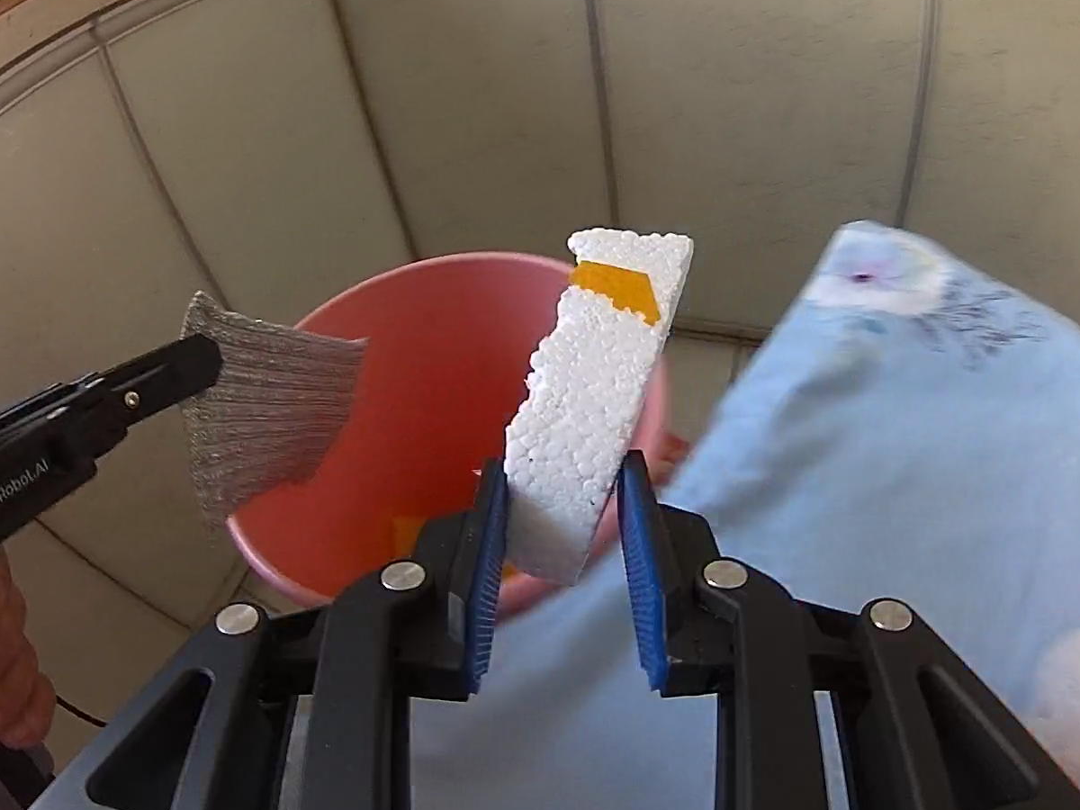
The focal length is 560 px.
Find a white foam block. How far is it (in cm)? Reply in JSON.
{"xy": [567, 439], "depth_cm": 11.9}
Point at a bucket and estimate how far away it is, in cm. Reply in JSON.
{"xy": [452, 329], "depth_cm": 35.3}
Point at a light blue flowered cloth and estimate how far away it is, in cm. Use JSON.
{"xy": [927, 439], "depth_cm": 20.2}
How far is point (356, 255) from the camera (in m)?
0.83
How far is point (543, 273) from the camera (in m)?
0.32
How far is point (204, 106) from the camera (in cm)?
51.1
